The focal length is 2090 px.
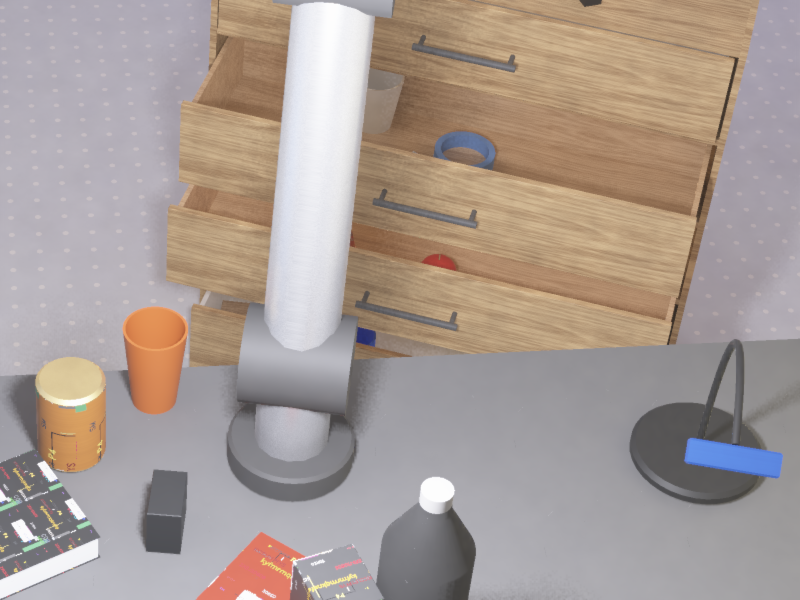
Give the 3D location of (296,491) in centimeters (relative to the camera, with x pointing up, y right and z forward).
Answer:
(-20.7, -11.2, 225.9)

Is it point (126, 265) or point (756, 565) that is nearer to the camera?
point (756, 565)

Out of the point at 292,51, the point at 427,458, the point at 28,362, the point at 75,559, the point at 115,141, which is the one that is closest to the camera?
the point at 292,51

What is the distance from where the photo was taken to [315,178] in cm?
207.5

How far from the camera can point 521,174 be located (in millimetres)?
3286

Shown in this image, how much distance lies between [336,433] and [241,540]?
0.168 meters

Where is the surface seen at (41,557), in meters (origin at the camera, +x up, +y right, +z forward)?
(-0.263, -0.367, 2.140)

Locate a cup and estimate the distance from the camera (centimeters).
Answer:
(154, 357), 227.9 centimeters

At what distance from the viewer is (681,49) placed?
3.040m

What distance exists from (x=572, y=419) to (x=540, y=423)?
0.039 metres

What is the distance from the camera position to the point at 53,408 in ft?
7.242

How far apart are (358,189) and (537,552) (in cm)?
99.4

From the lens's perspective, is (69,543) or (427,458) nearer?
(69,543)

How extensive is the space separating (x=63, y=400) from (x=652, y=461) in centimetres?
65.7

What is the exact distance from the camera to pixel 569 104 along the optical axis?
314.5 cm

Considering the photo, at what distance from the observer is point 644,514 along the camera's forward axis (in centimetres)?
230.7

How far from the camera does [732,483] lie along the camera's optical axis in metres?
2.329

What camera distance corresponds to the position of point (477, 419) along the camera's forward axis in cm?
239.3
